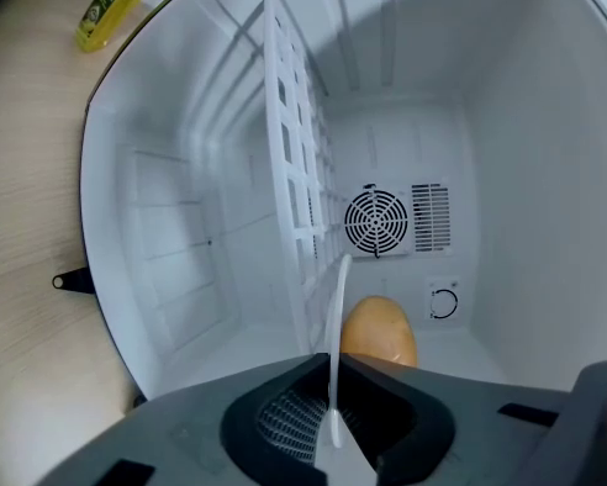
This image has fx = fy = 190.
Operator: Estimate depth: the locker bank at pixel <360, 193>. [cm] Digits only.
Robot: locker bank not found
